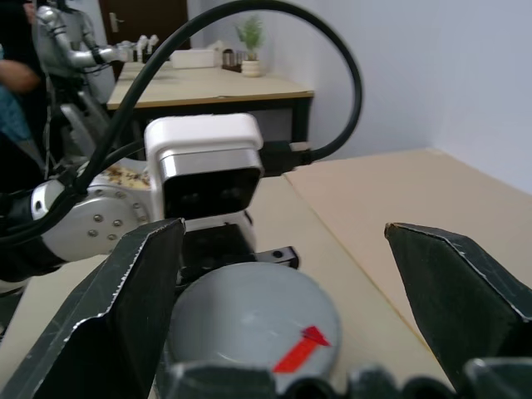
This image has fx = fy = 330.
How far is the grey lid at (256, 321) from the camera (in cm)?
10.1
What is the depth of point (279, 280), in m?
0.111
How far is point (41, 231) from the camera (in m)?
0.175
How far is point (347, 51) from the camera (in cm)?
16.0
